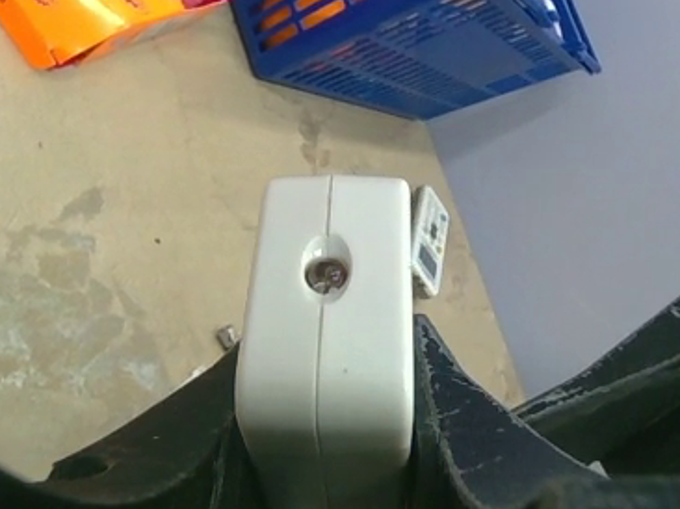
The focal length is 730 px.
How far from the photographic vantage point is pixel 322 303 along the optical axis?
84 mm

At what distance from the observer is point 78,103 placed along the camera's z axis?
389 mm

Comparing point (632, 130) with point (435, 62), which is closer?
point (435, 62)

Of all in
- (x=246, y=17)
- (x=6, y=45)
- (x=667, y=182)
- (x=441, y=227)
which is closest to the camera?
(x=6, y=45)

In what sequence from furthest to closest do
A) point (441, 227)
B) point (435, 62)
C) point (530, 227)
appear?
point (530, 227) → point (441, 227) → point (435, 62)

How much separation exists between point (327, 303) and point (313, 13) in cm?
46.3

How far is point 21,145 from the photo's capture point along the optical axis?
0.350 meters

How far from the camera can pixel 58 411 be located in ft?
1.051

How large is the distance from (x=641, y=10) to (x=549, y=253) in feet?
0.956

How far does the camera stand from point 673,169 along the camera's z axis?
75.5cm

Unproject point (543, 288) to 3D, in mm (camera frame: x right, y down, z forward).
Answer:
(237, 40, 835)

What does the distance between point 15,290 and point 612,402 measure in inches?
9.99

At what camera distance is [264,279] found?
0.285 feet

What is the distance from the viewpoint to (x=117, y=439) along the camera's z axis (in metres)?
0.085

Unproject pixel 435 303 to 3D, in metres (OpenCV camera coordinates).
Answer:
(0.092, 0.047, 0.696)

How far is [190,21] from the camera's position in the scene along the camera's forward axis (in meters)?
0.478

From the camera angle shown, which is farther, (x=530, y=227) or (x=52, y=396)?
(x=530, y=227)

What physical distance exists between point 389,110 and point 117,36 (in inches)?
15.92

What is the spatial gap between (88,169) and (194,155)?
0.295 ft

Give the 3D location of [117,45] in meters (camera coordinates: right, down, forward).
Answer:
(-0.125, -0.118, 0.410)

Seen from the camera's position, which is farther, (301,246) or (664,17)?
(664,17)

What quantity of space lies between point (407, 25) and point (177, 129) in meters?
0.182

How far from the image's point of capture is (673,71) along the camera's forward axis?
749 millimetres
